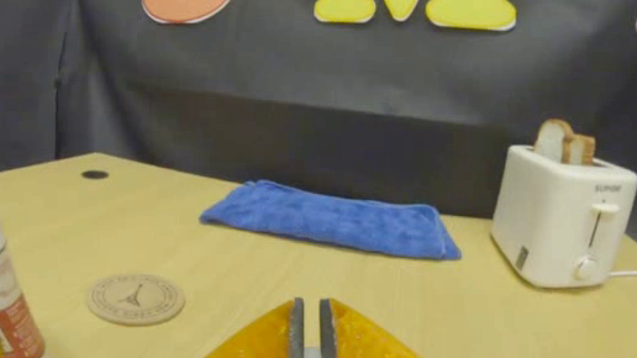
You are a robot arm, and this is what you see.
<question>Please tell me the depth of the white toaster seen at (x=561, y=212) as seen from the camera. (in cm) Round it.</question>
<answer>Close to 39 cm.</answer>
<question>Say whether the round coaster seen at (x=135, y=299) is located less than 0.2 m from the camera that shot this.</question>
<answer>No</answer>
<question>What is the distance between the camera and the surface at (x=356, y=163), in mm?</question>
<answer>Depth: 748 mm.</answer>
